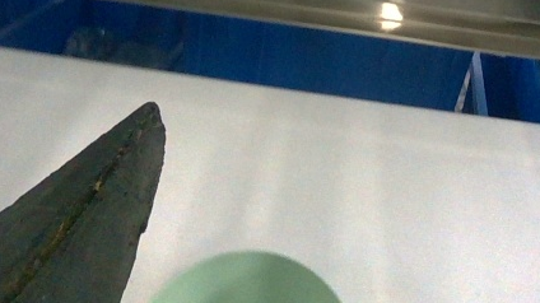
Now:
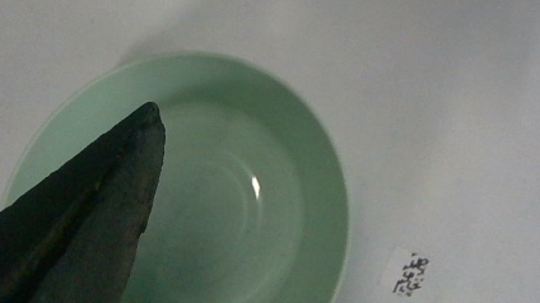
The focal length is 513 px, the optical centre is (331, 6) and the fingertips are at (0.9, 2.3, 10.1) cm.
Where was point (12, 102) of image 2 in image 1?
out of view
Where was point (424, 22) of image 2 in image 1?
[370, 209]
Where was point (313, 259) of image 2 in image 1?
out of view
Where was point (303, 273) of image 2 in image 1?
out of view
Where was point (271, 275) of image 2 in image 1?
out of view
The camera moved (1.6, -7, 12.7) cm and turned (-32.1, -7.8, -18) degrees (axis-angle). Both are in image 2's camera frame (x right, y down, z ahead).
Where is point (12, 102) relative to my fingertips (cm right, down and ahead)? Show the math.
Same point in image 1: out of view, so can't triangulate
Depth by eye ≈ 22.0 cm
Right of the camera ≈ -13.9 cm
Down from the camera ≈ 4.2 cm
Offset = (right, down, depth) - fingertips = (-13.9, 4.2, 22.0) - (0.9, 2.3, 10.1) = (-14.8, 1.9, 11.9) cm
Between the fingers? no
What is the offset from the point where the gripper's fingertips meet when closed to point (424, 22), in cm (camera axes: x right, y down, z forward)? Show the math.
Same point in image 1: (370, 209)
Lens distortion: small
Corrected for the turn = (370, 209) rotated by (32.1, 7.8, 18) degrees = (420, -71)
Parallax in y = -71 - 22 = -93 px
Pixels from centre = -71 - 6 = -77 px
Depth = (focal length * move down - pixels from centre * move ahead) / parallax = (513 * (-7) - (-77) * 12.7) / (-93) = (-3591 - (-977.9)) / (-93) = -2613.1 / (-93) = 28.1 cm
Right of the camera = (x - centre x) * depth / focal length = (424 - 331) * 28.1 / 513 = 5.1 cm
Down from the camera = (y - centre y) * depth / focal length = (22 - 6) * 28.1 / 513 = 0.9 cm
Offset = (right, down, depth) - fingertips = (5.1, 0.9, 28.1) - (0.9, 2.3, 10.1) = (4.2, -1.4, 18.0) cm
Between the fingers? no
